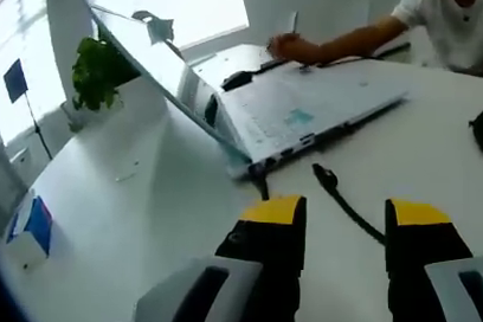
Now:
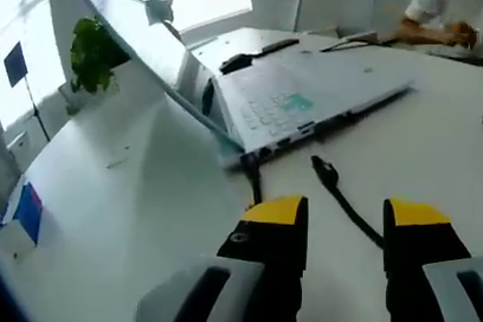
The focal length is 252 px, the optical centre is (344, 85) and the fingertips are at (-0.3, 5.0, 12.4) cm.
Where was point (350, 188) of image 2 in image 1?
[349, 192]
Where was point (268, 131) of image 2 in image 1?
[272, 144]
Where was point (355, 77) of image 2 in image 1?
[351, 90]
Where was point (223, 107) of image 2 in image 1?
[228, 122]
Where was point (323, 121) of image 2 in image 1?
[323, 132]
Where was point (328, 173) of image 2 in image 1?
[328, 178]
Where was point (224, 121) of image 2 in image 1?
[231, 134]
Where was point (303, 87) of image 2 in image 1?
[303, 101]
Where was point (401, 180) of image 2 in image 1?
[398, 183]
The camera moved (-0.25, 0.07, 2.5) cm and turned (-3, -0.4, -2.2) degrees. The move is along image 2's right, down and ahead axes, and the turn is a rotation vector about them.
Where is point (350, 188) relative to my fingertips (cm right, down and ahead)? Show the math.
Match in image 1: (349, 192)
Lens distortion: too large to triangulate
Depth by eye ≈ 19.6 cm
Right of the camera ≈ 0.5 cm
Down from the camera ≈ 8.5 cm
Offset = (right, down, depth) − fingertips = (0.5, 8.5, 19.6) − (-0.3, 5.0, 12.4) = (0.8, 3.5, 7.2) cm
Between the fingers? no
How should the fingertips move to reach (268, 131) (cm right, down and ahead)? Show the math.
Match in image 1: (272, 144)
Lens distortion: small
Without the rotation = (272, 144) rotated by (3, 0.4, 2.2) degrees = (273, 127)
Shift in x = 273 − 268 = 5 px, too small to triangulate
Depth by eye ≈ 26.1 cm
Right of the camera ≈ -8.2 cm
Down from the camera ≈ 5.0 cm
Offset = (right, down, depth) − fingertips = (-8.2, 5.0, 26.1) − (-0.3, 5.0, 12.4) = (-7.9, 0.0, 13.7) cm
Between the fingers? no
